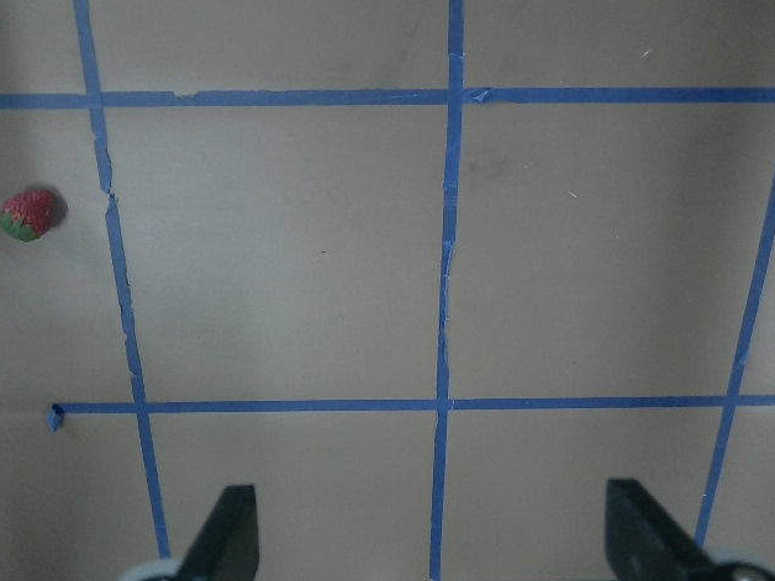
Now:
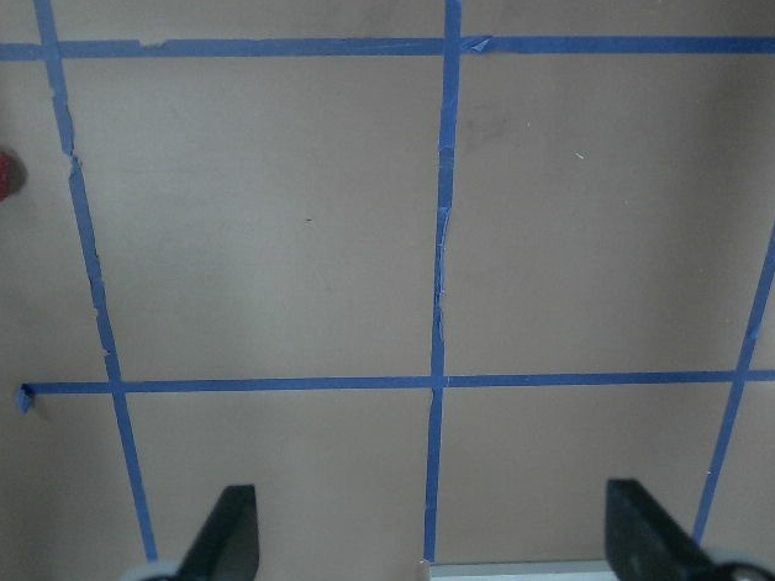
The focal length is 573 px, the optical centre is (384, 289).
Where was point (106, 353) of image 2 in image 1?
[133, 375]
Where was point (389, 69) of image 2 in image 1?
[398, 117]
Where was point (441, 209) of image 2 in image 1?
[445, 242]
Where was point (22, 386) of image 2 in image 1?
[53, 406]
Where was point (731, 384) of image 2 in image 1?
[722, 408]
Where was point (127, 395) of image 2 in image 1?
[151, 415]
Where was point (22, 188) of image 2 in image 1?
[63, 222]
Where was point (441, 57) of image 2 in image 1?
[445, 106]
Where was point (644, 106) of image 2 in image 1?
[631, 150]
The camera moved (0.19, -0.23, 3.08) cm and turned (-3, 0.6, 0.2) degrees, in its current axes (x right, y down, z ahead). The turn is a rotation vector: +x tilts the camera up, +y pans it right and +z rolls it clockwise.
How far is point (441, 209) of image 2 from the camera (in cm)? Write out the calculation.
Match in image 1: (445, 242)
Lens distortion: small
Corrected for the turn = (445, 242) rotated by (3, -0.6, -0.2) degrees = (439, 212)
Shift in y = 212 - 209 = 3 px, too small to triangulate
Depth ≈ 38.9 cm
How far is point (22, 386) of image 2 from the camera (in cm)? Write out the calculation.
Match in image 1: (53, 406)
Lens distortion: small
Corrected for the turn = (53, 406) rotated by (3, -0.6, -0.2) degrees = (48, 377)
Shift in x = 48 - 22 = 26 px
Pixels from centre = 48 - 384 = -336 px
Depth = (focal length · move right - pixels from centre · move ahead) / shift = (573 · 0.19 - (-336) · 3.08) / 26 = (108.87 - (-1034.88)) / 26 = 1143.75 / 26 = 44.0 cm
